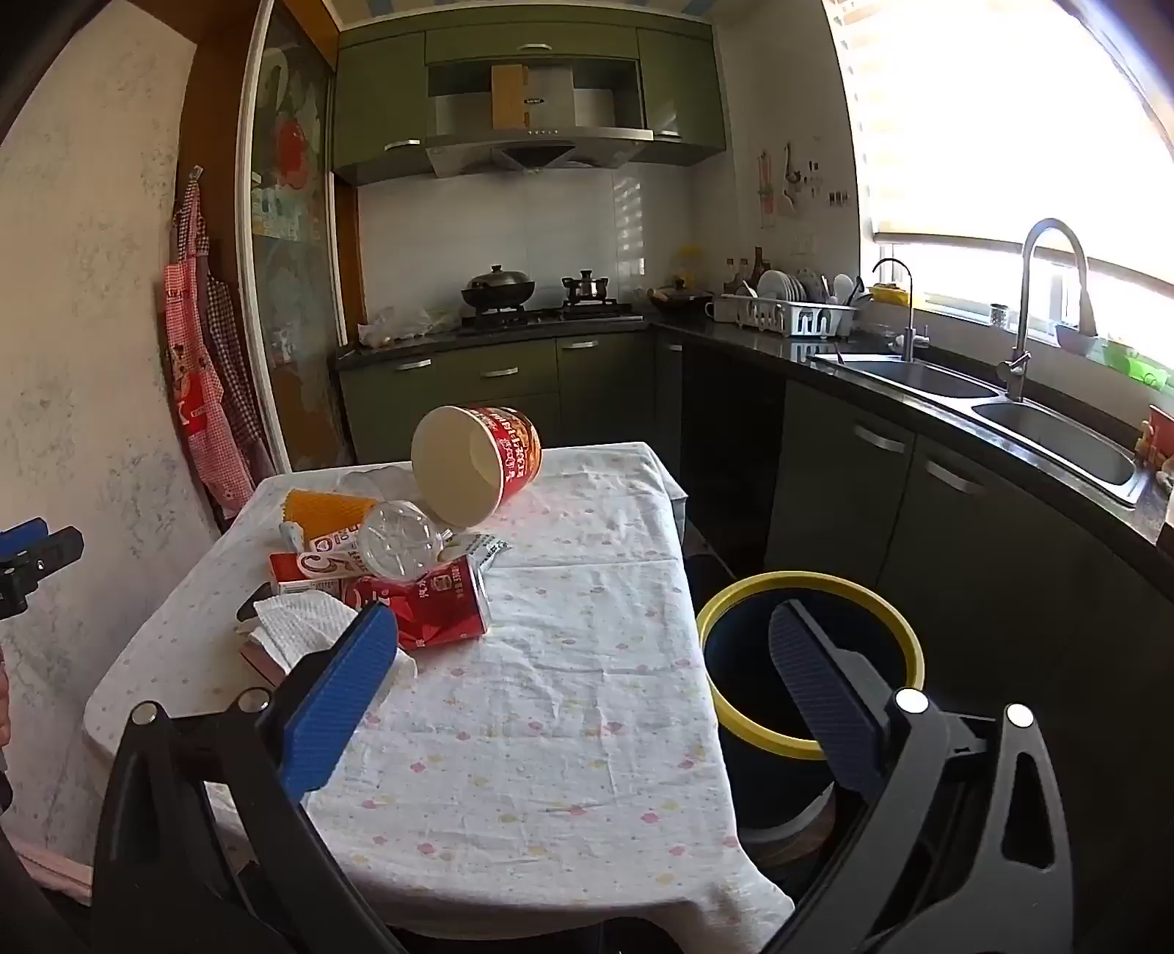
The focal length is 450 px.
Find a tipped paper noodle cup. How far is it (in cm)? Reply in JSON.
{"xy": [474, 466], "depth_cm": 46.8}
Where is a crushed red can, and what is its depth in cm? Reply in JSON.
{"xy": [434, 605], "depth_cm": 30.5}
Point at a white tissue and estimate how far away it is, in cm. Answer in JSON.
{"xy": [298, 624], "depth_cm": 24.6}
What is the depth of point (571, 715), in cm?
26.9
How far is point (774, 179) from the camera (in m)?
1.434
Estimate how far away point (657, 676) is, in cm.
29.5
